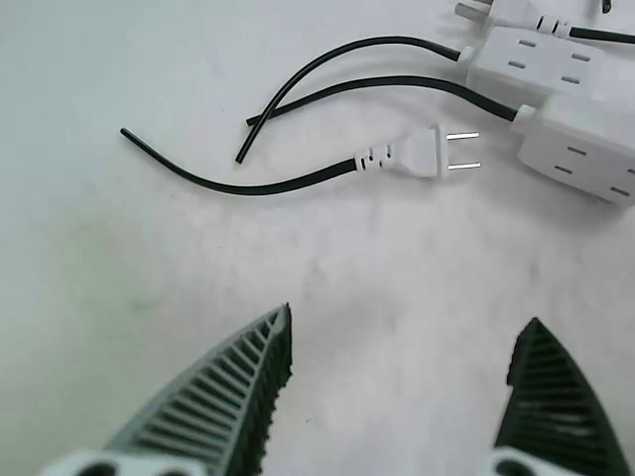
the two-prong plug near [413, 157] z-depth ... 0.171 metres
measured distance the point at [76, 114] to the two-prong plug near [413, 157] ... 0.153 metres
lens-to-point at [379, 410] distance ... 0.158 metres
